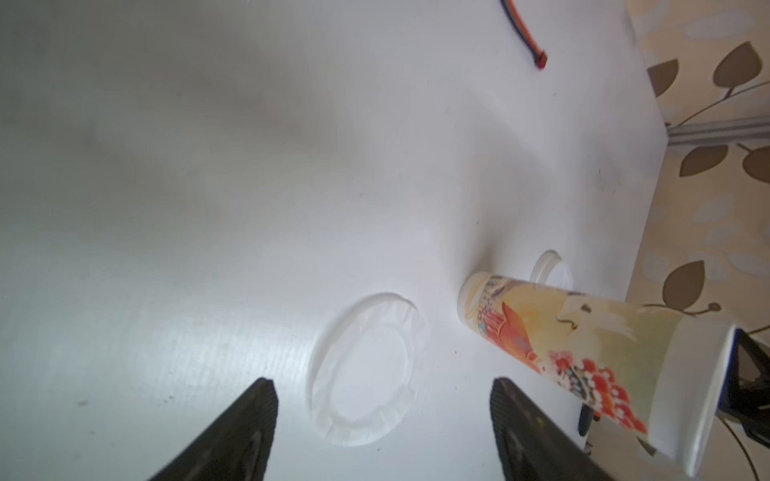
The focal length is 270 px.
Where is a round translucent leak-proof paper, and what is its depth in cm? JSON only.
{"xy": [370, 373], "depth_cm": 22.7}
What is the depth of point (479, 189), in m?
0.270
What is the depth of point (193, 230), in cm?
14.5
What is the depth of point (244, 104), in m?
0.150
